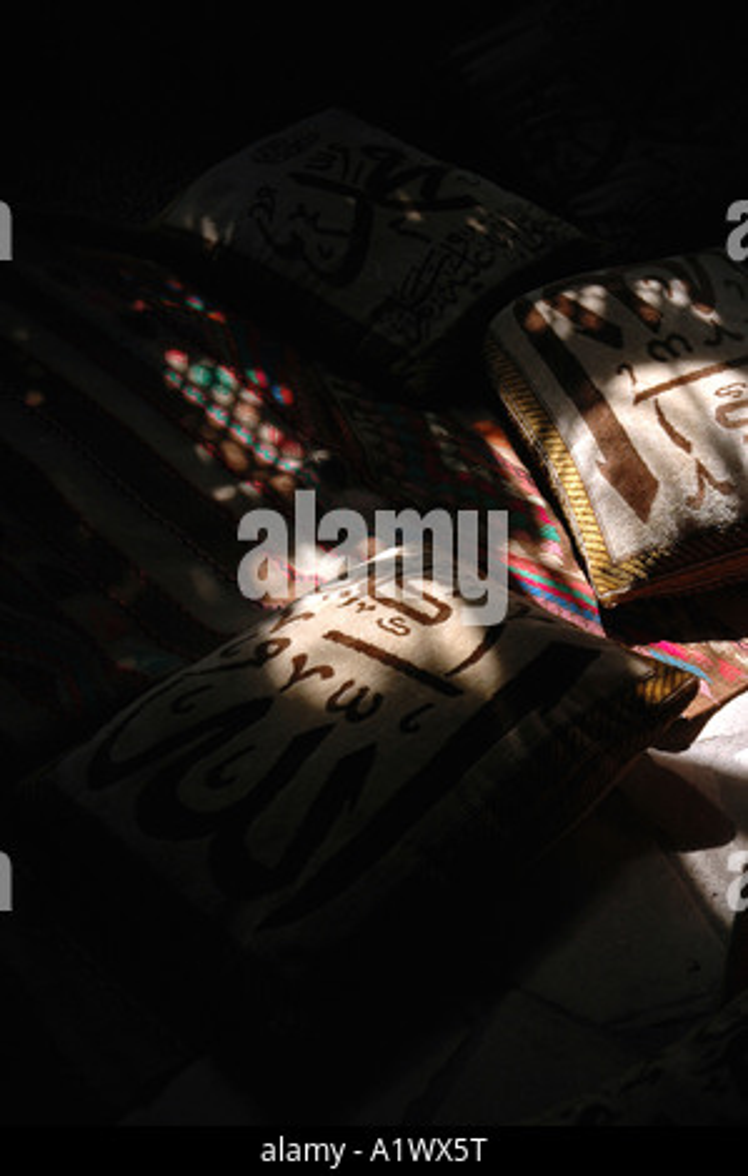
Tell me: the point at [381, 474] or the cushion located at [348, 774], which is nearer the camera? cushion located at [348, 774]
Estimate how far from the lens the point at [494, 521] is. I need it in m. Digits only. 1.548
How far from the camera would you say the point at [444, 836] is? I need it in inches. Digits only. 41.5
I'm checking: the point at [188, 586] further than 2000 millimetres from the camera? No.
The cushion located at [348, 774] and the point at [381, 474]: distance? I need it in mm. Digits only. 594
